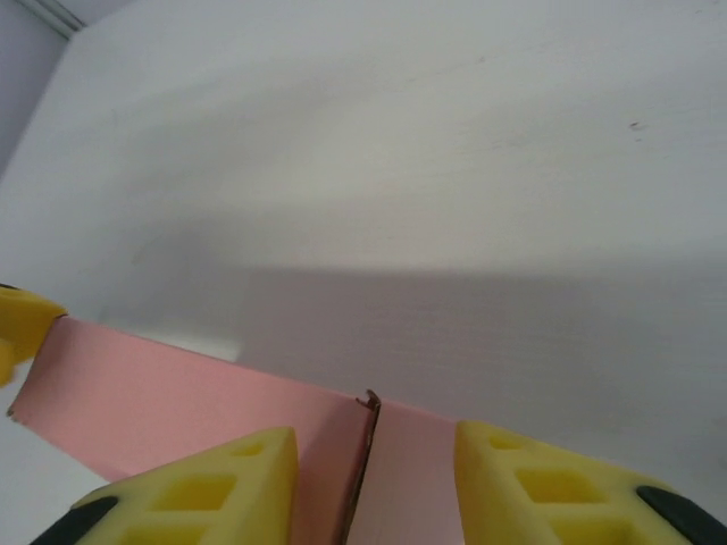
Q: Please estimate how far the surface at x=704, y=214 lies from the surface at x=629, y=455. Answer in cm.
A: 9.5 centimeters
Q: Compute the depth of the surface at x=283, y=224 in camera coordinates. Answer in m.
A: 0.278 meters
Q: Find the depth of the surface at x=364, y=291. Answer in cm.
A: 22.9 centimeters
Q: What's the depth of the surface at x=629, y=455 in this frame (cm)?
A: 15.1 centimeters
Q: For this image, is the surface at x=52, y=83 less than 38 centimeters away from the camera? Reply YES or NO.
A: NO
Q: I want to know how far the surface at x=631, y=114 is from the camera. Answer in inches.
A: 7.7 inches
